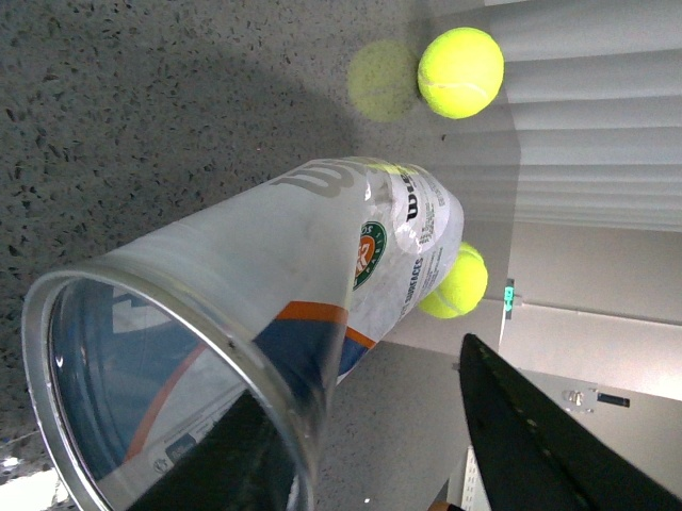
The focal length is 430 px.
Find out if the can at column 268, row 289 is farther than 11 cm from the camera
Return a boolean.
false

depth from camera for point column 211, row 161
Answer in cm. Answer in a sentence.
Point column 211, row 161 sits 16.0 cm from the camera.

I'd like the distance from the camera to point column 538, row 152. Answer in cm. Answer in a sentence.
The z-distance from the camera to point column 538, row 152 is 102.7 cm.

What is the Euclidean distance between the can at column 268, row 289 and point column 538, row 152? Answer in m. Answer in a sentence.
A straight line from the can at column 268, row 289 to point column 538, row 152 would be 1.099 m long.

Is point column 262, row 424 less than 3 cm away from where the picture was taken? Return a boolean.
false

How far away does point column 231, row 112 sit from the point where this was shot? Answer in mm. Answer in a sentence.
The camera sees point column 231, row 112 at a depth of 167 mm.

